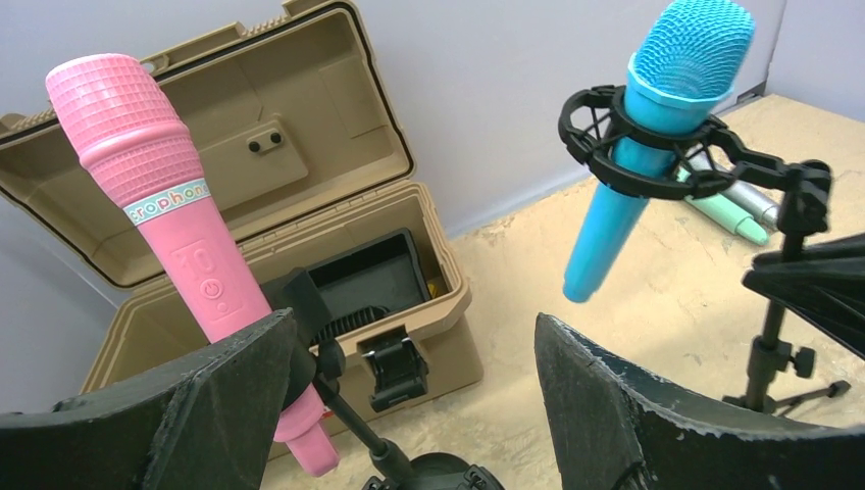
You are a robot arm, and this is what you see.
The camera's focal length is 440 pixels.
<question>Compared with the jaws, is the pink microphone at (x=128, y=132) on the left or the right?</question>
<answer>Left</answer>
<question>Does the TCP fall short of the blue microphone at (x=685, y=61) after 27 centimeters along its heading?</question>
<answer>Nope</answer>
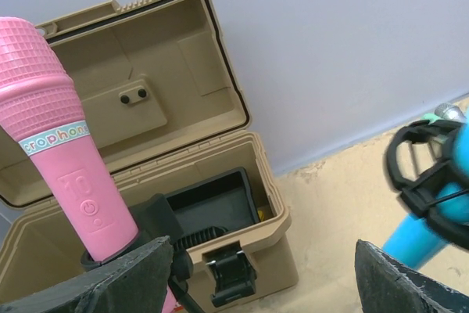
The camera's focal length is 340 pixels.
<question>Compared with the jaws, is the pink microphone at (x=22, y=81) on the left or the right?</question>
<answer>Left</answer>
<question>Does the TCP fall short of the pink microphone at (x=22, y=81) after 17 centimeters along its heading?</question>
<answer>Nope</answer>
